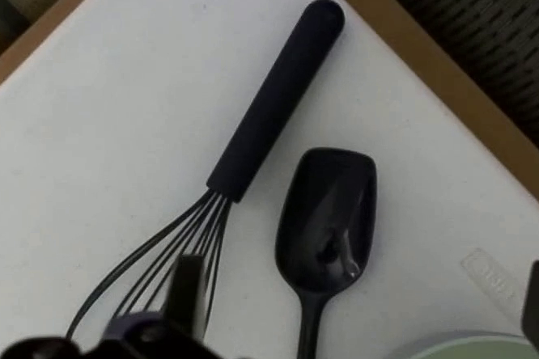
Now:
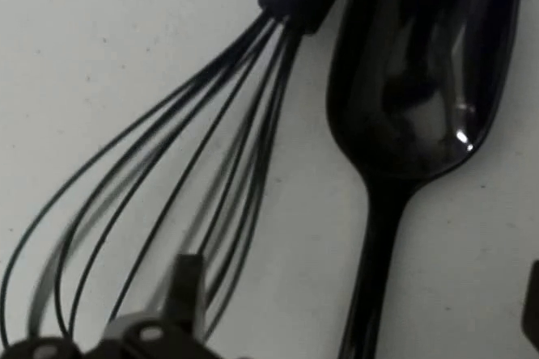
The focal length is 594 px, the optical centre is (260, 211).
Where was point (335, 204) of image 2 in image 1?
[281, 310]
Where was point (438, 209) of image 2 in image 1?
[341, 308]
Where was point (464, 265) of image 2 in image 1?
[358, 339]
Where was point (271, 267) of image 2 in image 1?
[245, 351]
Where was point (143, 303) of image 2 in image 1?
out of view
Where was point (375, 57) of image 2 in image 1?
[304, 235]
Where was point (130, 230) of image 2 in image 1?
hidden
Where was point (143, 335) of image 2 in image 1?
on the gripper
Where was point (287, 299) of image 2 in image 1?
out of view
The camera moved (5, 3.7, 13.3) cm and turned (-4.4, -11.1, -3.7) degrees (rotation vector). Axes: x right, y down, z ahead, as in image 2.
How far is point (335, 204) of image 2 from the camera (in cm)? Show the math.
Same point in image 1: (281, 310)
Lens distortion: small
Without the rotation = (281, 310) rotated by (4.4, 11.1, 3.7) degrees = (393, 270)
Disparity in y = 270 - 204 = 66 px
Pixels from centre = 270 - 211 = 59 px
Depth = (focal length * move down - pixels from centre * move ahead) / disparity = (594 * 3.7 - 59 * 13.3) / 66 = (2197.8 - 784.7) / 66 = 1413.1 / 66 = 21.4 cm
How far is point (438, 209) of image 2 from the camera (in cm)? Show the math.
Same point in image 1: (341, 308)
Lens distortion: small
Without the rotation = (341, 308) rotated by (4.4, 11.1, 3.7) degrees = (456, 274)
Disparity in y = 274 - 209 = 65 px
Pixels from centre = 274 - 211 = 63 px
Depth = (focal length * move down - pixels from centre * move ahead) / disparity = (594 * 3.7 - 63 * 13.3) / 65 = (2197.8 - 837.9) / 65 = 1359.9 / 65 = 20.9 cm
